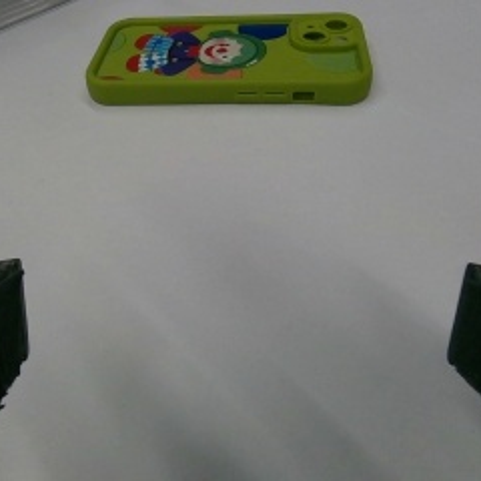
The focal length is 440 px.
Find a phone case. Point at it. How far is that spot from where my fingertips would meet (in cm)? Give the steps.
Where the fingertips would meet: at (228, 266), depth ≈ 11.2 cm
Phone case: at (251, 59), depth ≈ 23.7 cm
Ahead = object depth - fingertip depth = 23.7 - 11.2 = 12.5 cm
Right of the fingertips ≈ 2.2 cm
Down from the fingertips ≈ -10.5 cm
Distance = sqrt(ahead^2 + right^2 + down^2) = sqrt(12.5^2 + 2.2^2 + (-10.5)^2) = 16.5 cm
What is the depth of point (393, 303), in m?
0.150
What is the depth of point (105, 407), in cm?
13.7
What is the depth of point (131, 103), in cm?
23.7
